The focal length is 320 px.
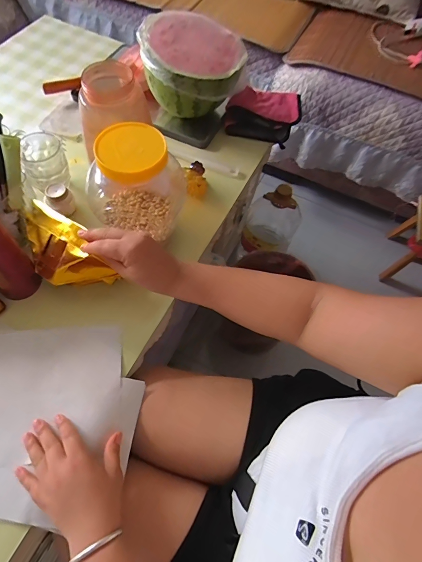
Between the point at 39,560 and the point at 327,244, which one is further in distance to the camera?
the point at 327,244

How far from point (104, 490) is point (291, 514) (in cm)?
21.2

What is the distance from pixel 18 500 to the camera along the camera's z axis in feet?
1.226

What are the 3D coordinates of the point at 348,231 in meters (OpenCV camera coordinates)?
(0.541, -0.194, 1.334)

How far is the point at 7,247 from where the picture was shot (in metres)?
0.441

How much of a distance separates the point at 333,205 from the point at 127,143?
1.098 m

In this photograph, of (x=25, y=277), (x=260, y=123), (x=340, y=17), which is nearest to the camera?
(x=25, y=277)

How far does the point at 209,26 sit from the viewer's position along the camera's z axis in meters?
0.666

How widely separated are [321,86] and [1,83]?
2.819 ft

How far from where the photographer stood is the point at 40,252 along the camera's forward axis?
49.1cm

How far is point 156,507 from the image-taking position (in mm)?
411

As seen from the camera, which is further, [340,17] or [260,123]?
[340,17]

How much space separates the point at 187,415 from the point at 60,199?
1.416 feet

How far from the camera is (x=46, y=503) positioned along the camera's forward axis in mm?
347

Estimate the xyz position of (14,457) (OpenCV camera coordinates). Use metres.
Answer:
(-0.260, 0.233, 0.400)

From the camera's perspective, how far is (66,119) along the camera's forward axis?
73.3 cm

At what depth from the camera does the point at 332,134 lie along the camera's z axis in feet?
3.528

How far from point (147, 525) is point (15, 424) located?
22.3 cm

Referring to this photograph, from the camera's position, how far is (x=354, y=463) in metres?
0.265

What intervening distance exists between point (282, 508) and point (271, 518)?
14mm

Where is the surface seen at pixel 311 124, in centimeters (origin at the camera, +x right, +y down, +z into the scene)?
(31.4, -49.6, 107.5)

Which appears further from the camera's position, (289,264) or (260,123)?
(289,264)

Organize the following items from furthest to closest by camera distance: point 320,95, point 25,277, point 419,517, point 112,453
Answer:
1. point 320,95
2. point 25,277
3. point 112,453
4. point 419,517
